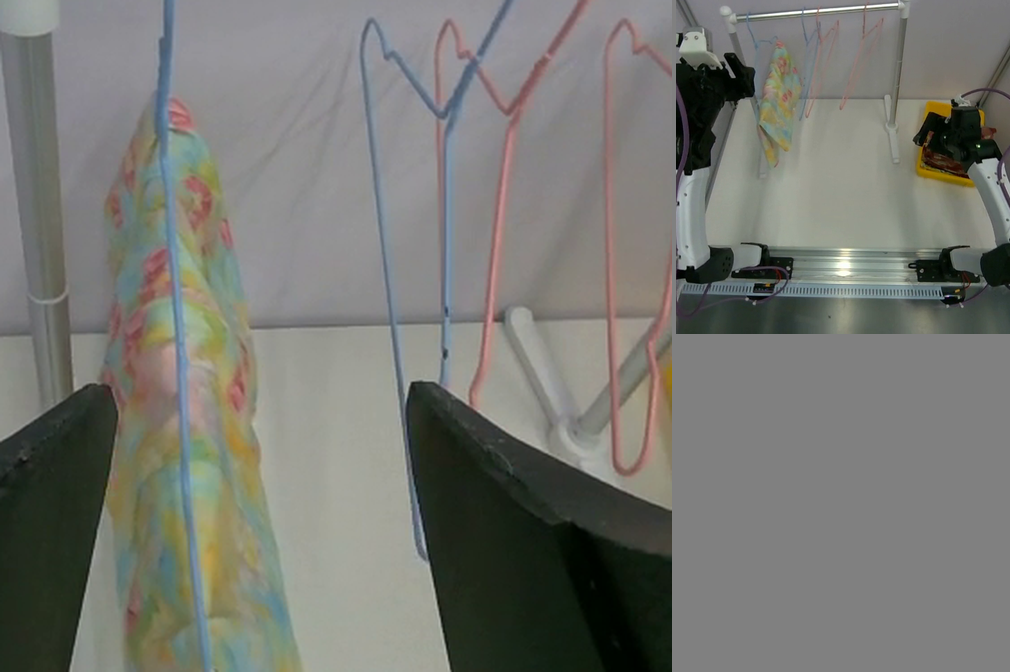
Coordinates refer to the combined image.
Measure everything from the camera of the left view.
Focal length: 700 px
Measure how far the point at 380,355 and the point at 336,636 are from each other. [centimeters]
Roughly 32.9 centimeters in a straight line.
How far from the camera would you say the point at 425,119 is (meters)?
I'd say 0.651 meters.
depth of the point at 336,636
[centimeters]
It's about 62.3 centimeters away.
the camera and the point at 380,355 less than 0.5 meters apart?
Nope
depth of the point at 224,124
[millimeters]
The depth is 612 millimeters.
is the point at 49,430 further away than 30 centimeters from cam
Nope
